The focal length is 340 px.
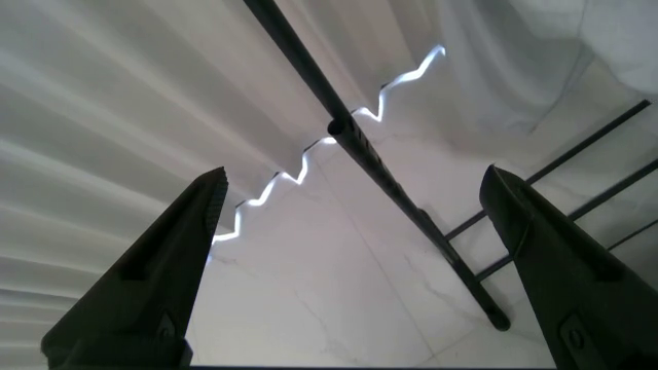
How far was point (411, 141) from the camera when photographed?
4.053 feet

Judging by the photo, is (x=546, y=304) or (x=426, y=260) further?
(x=426, y=260)

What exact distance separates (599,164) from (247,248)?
1.246 metres

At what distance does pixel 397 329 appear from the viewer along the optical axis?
991mm

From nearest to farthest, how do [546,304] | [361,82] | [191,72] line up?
[546,304], [191,72], [361,82]

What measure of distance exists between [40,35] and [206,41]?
1.216 feet

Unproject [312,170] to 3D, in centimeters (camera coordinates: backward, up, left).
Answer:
(-140.9, 7.3, 6.2)

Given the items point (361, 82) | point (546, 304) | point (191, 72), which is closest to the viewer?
point (546, 304)

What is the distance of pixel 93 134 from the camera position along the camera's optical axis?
3.175 feet

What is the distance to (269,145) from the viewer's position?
1299 mm

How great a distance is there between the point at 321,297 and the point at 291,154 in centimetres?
58.2

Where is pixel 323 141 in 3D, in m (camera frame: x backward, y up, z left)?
(-1.412, 0.195, 0.014)

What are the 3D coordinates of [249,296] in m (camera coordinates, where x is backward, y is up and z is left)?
(-1.303, -0.429, 0.303)

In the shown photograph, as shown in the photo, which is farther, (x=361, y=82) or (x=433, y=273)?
(x=361, y=82)

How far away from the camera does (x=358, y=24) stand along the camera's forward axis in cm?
110.7

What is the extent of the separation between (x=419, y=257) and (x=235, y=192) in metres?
0.787

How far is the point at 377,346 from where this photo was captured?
99.6 centimetres

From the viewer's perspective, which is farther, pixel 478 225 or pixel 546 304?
pixel 478 225

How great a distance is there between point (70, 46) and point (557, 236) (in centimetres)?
102.5

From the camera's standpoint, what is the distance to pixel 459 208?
1053 mm

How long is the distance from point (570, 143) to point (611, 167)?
0.120 metres

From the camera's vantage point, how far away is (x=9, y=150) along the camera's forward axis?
864 millimetres

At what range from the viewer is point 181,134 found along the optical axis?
3.581 feet
